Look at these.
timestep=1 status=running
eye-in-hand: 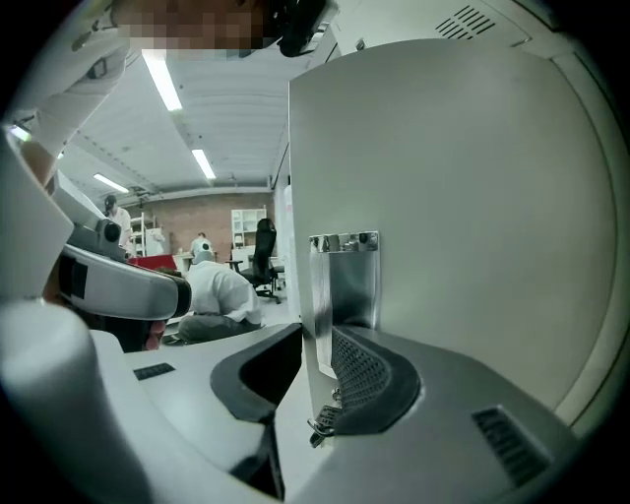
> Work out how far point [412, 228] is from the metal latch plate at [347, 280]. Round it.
0.05 m
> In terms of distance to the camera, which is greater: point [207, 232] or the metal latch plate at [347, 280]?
point [207, 232]
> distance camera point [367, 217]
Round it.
0.09 m
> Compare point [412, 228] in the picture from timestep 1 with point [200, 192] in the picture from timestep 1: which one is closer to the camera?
point [412, 228] in the picture from timestep 1
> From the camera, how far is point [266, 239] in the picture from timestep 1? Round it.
1.77 m
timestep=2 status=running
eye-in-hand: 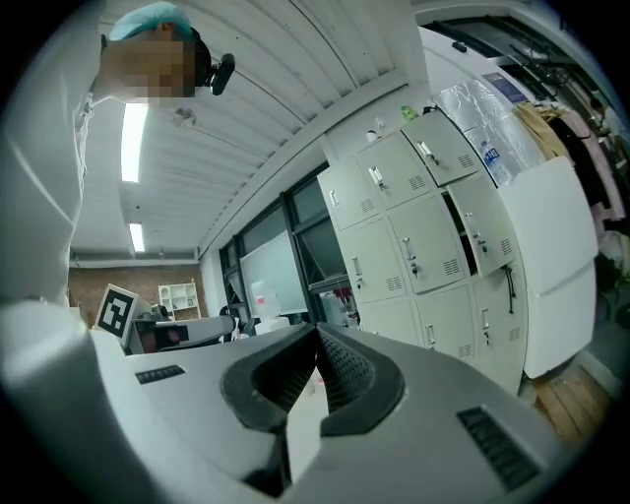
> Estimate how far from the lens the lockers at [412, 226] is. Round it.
0.65 m
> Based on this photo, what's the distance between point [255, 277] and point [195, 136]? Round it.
2.39 m
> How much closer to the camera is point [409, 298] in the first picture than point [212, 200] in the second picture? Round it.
2.15 m
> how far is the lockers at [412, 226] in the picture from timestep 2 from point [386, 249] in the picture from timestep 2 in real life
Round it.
0.18 m
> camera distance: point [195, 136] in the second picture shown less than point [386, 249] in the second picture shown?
no
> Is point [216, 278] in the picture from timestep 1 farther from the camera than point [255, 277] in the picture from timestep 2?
no
